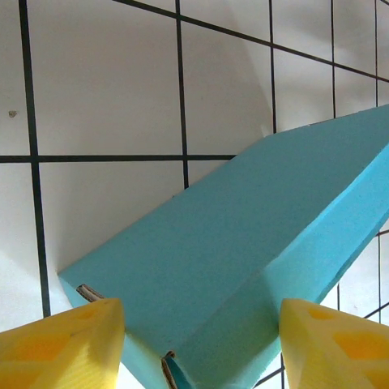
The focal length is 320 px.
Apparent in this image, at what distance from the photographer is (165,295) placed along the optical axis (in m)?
0.109

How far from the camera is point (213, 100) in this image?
0.248 meters

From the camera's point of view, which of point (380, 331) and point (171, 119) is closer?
point (380, 331)

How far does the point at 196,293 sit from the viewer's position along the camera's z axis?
0.334 ft

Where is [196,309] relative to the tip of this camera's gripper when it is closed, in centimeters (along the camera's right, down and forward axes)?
(-0.1, -0.1, 0.1)

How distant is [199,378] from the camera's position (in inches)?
3.22

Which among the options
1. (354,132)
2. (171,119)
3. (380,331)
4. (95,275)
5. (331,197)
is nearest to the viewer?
(380,331)

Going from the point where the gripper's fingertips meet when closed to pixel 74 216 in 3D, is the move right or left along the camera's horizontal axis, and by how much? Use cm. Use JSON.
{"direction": "left", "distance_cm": 7.2}

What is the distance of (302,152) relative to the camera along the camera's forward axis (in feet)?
0.631

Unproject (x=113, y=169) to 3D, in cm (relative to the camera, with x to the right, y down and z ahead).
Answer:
(-5.1, -1.5, 20.1)

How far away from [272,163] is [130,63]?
112mm

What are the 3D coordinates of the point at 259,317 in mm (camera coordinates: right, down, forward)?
(20, 37, 96)

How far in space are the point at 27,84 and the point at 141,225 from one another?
0.330 feet

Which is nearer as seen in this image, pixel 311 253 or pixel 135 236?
pixel 311 253

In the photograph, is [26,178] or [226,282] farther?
[26,178]

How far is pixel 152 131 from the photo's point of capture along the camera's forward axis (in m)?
0.217

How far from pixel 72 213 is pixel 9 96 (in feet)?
0.231

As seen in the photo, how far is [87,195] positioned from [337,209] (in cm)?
13.8

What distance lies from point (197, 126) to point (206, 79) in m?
0.038

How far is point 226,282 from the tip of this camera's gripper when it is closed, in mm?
13

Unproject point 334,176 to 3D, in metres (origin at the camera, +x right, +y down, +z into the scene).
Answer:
(0.062, -0.008, 0.142)

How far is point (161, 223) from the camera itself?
0.185 m

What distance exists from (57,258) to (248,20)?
0.774ft

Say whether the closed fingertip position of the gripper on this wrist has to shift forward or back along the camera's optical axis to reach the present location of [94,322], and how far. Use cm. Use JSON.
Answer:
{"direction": "back", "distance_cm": 1.9}

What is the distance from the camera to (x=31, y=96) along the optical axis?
17.3 centimetres

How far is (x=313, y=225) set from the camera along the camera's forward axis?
115mm

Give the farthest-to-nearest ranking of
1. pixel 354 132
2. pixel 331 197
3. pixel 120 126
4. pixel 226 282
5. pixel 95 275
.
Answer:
pixel 120 126, pixel 354 132, pixel 95 275, pixel 331 197, pixel 226 282
